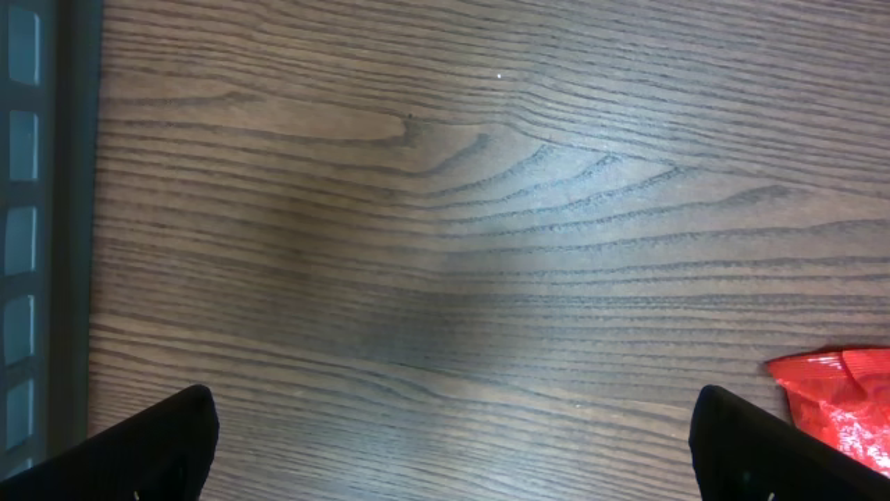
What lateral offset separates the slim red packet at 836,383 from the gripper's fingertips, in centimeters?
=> Close to 20.1 centimeters to the right.
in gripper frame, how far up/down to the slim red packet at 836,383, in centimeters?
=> The gripper should go 8.9 centimeters down.
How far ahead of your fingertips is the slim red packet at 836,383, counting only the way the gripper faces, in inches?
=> 4.2 inches in the pointing direction.
